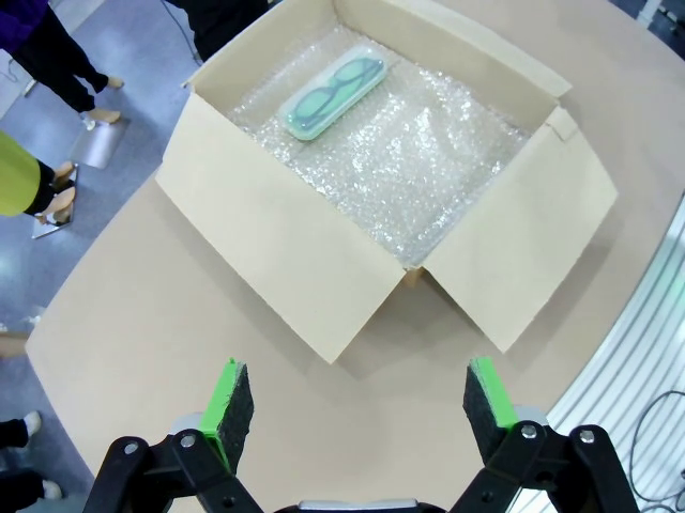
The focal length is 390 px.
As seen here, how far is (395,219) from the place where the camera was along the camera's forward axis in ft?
1.453

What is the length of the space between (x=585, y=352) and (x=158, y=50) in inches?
93.44

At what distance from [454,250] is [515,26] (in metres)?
0.440

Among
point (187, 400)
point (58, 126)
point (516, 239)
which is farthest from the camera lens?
point (58, 126)

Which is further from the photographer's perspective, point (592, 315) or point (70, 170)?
point (70, 170)

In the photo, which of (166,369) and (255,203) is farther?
(166,369)

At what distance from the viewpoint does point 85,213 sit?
5.373 feet

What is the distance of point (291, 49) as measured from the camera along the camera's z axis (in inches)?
19.78

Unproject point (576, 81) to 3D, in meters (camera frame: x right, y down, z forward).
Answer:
(0.350, -0.270, 0.461)

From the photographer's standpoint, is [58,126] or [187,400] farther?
[58,126]

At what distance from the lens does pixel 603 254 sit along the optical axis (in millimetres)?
403

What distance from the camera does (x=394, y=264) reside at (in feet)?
1.105

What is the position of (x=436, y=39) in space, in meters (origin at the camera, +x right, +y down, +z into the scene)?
(0.118, -0.280, 0.422)

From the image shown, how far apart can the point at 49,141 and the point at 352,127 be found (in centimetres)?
238.7

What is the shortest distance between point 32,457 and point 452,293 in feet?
7.484

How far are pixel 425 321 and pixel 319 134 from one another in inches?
10.53

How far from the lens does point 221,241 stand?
42.3 centimetres

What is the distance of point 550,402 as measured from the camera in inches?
14.80

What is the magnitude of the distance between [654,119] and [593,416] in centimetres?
45.1

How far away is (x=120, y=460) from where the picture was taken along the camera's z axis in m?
0.078

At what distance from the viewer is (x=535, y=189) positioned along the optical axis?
1.138 ft

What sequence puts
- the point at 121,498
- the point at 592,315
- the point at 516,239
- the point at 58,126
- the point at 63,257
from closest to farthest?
1. the point at 121,498
2. the point at 516,239
3. the point at 592,315
4. the point at 63,257
5. the point at 58,126

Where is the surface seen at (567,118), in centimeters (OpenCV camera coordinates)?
(24.1, -15.4, 34.7)
